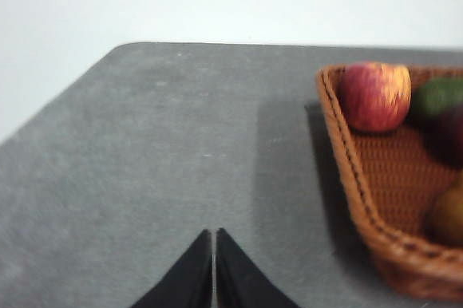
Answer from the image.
[request] Turn the image a quarter turn anticlockwise: which of the brown fruit located at (449, 215) or the green fruit located at (441, 94) is then nearer the left-hand edge?
[reply] The green fruit
[request] Left or right: which direction should I push the streaked apple located at (373, 94) to widen its gap from the photo's centre line?
[reply] Right
[request] Assuming the brown fruit located at (449, 215) and the green fruit located at (441, 94) were identical in real size, which would cover fewer pixels, the green fruit located at (441, 94) or the brown fruit located at (449, 215)?
[reply] The green fruit
